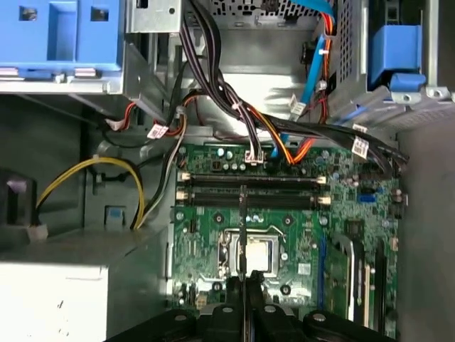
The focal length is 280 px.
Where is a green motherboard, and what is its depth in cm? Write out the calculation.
Pixel: (324, 214)
Edge pixels: (174, 232), (397, 244)
Span in pixels = √((397 − 174)² + (244 − 232)²) = 223 px
Actual span ≈ 24.2 cm
Distance from the camera = focal length × actual span ÷ span in pixels = 280 × 24.2 ÷ 223 = 30.4 cm
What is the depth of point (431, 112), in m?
0.220
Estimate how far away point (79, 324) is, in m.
0.171
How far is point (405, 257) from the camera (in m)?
0.292
